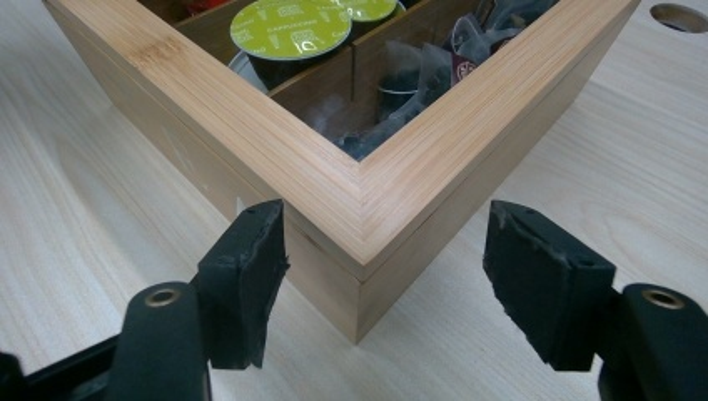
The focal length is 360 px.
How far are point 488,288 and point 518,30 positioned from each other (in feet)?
0.423

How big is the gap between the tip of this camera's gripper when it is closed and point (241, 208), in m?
0.066

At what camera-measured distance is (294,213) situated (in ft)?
0.340

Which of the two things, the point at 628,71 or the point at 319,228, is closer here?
the point at 319,228

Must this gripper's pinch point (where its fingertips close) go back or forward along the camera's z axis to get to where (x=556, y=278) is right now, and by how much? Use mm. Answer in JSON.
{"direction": "back", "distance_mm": 44}

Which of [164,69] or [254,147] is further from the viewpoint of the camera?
[164,69]

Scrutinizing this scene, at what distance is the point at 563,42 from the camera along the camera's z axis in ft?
0.486

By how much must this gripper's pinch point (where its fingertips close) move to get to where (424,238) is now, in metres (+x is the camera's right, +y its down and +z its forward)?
(0.017, 0.007, 0.020)

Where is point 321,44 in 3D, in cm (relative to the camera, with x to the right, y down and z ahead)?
(-1.3, -6.5, 15.1)

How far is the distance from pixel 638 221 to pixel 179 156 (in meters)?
0.252

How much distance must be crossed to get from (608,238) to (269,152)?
18.8 cm

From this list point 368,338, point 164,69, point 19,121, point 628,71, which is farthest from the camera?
point 628,71

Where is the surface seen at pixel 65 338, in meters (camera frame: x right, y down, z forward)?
(-0.129, 0.062, 0.162)

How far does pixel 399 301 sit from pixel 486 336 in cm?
4.2

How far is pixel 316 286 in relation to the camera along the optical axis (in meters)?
0.143

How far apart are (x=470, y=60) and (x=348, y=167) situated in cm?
9.0

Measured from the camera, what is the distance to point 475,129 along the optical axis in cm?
11.8

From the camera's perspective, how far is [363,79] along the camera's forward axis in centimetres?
18.2

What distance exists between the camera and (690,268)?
186 millimetres

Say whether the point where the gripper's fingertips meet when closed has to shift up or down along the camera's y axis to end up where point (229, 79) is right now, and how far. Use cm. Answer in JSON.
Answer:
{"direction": "up", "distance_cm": 5.0}

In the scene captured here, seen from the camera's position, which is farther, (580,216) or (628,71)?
(628,71)

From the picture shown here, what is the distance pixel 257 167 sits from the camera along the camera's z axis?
107mm

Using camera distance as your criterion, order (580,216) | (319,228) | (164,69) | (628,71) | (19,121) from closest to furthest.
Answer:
(319,228) → (164,69) → (580,216) → (19,121) → (628,71)

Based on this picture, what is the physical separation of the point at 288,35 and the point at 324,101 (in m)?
0.032

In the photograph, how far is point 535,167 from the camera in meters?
0.222

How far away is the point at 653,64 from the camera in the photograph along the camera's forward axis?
28.5cm

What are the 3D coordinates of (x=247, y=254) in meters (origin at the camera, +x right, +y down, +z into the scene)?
(-0.020, 0.010, 0.069)
